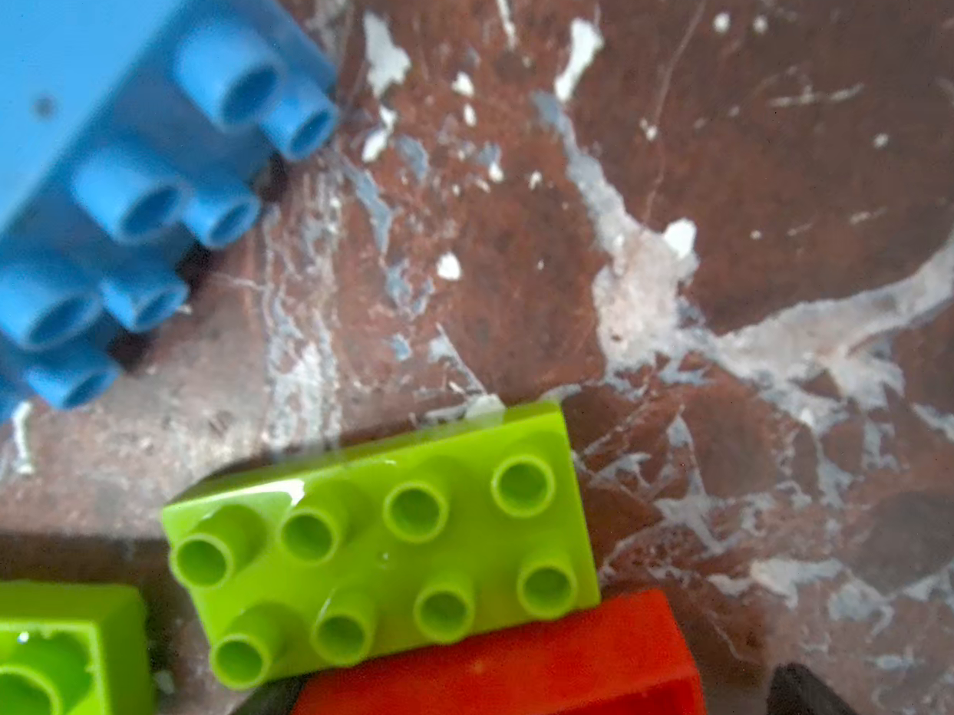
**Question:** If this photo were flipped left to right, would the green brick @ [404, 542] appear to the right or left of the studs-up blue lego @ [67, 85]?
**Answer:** Left.

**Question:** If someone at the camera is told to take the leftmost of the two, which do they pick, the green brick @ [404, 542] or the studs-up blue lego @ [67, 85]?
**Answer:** The studs-up blue lego.

